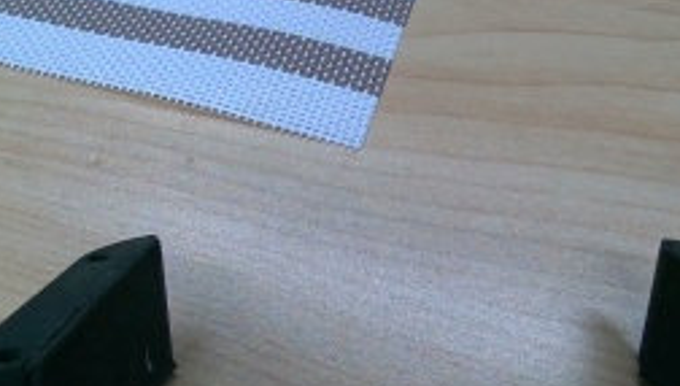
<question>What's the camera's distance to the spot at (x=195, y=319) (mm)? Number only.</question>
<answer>105</answer>
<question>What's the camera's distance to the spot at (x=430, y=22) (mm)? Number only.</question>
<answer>143</answer>
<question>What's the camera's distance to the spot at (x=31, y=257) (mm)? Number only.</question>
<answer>112</answer>
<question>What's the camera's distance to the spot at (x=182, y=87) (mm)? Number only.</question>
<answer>133</answer>
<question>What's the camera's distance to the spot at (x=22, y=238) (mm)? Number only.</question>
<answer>114</answer>
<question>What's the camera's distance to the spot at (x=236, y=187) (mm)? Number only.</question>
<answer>119</answer>
